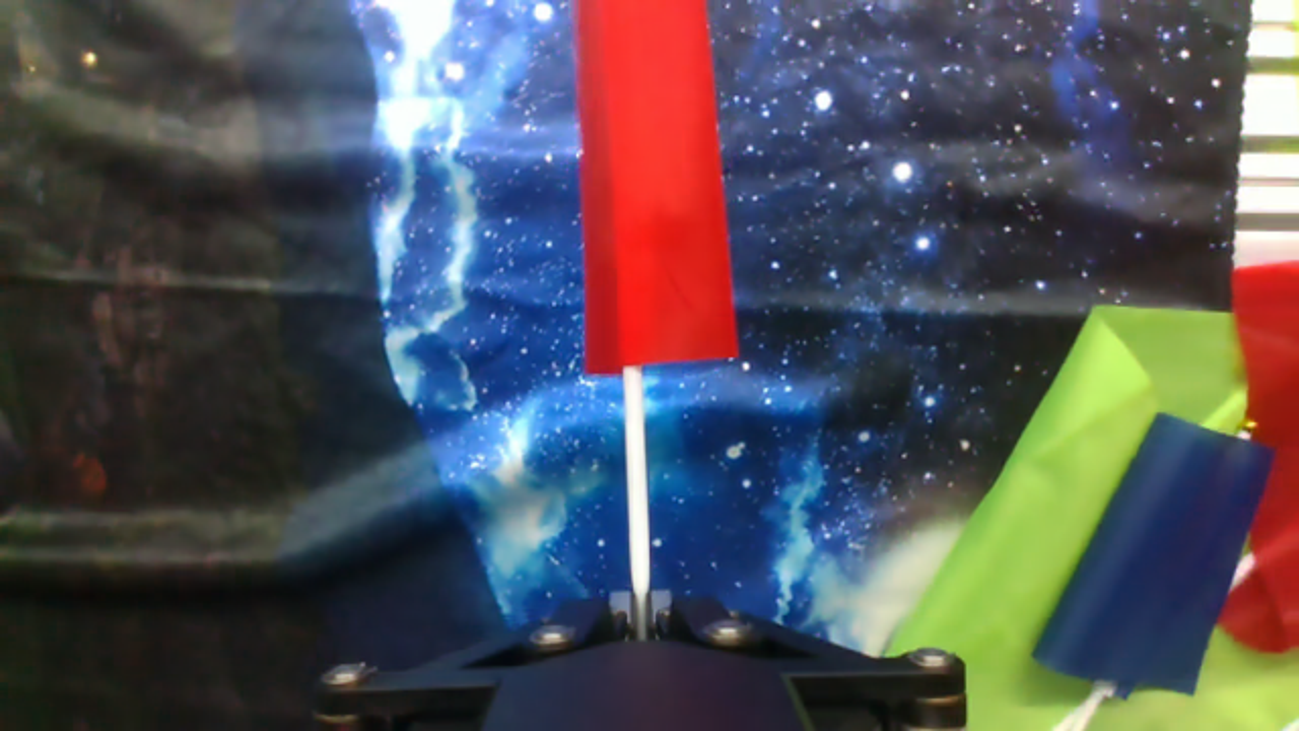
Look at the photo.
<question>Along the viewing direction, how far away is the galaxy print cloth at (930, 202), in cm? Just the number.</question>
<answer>47.2</answer>
